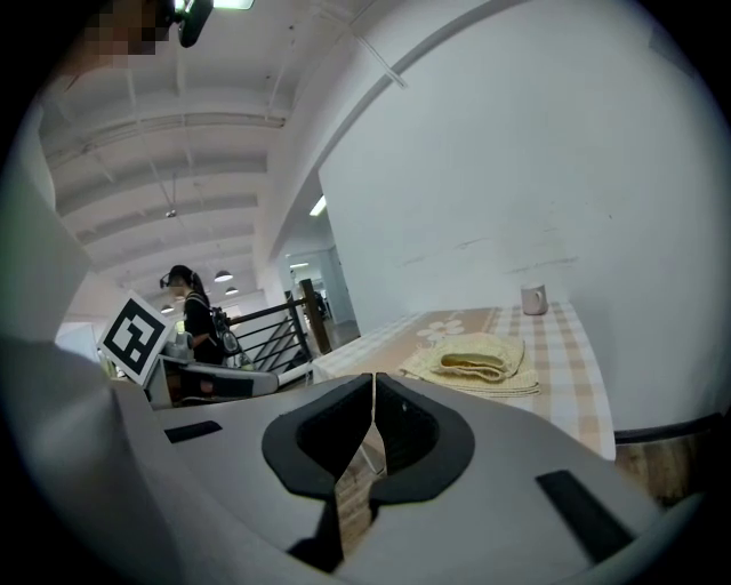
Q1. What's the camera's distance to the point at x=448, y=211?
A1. Depth: 0.685m.

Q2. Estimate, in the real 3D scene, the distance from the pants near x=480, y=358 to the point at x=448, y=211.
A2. Estimated: 0.636m.

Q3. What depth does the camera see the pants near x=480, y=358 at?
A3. Roughly 0.281m from the viewpoint.

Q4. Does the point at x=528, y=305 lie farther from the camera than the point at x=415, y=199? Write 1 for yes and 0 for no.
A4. 0

